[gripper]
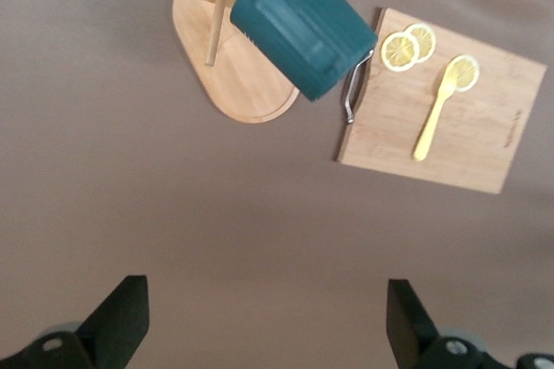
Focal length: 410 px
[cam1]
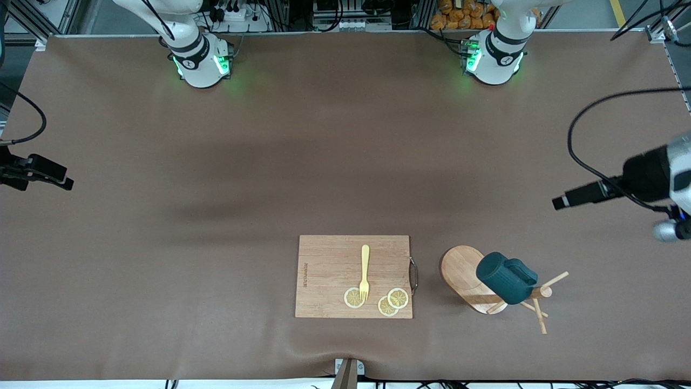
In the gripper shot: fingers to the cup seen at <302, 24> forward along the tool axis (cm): 10
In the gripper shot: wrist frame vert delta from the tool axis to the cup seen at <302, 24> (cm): 13 up
